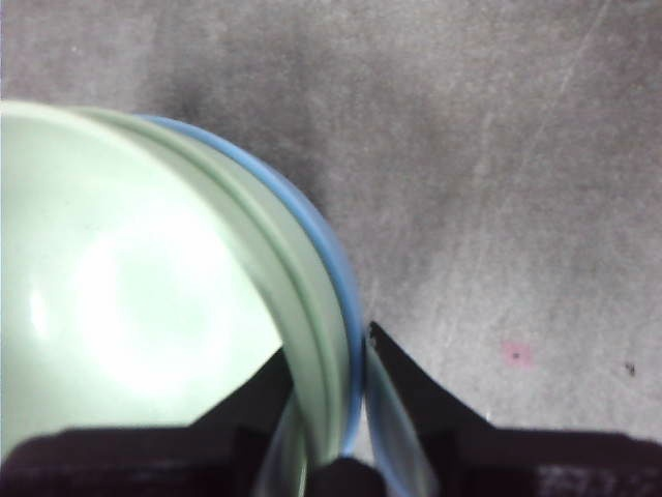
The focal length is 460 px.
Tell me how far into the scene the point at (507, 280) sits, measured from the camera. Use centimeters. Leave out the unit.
17.3
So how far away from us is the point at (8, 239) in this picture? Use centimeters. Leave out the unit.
14.5
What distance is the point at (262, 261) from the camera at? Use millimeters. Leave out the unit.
96
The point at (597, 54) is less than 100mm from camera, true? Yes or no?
no
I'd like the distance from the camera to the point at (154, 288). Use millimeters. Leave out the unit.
153
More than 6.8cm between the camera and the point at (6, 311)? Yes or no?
yes
